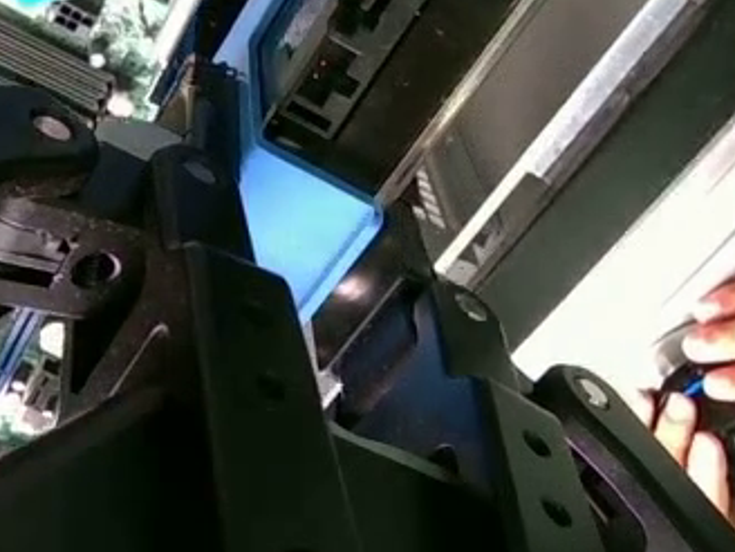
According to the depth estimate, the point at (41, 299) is 10.2 cm from the camera.
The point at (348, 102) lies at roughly 13.5 cm from the camera.
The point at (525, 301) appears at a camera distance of 20.6 cm.
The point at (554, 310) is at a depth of 20.8 cm.
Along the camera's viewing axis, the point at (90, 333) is 10.7 cm out.
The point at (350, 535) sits 7.3 cm from the camera.
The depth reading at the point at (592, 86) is 18.4 cm.
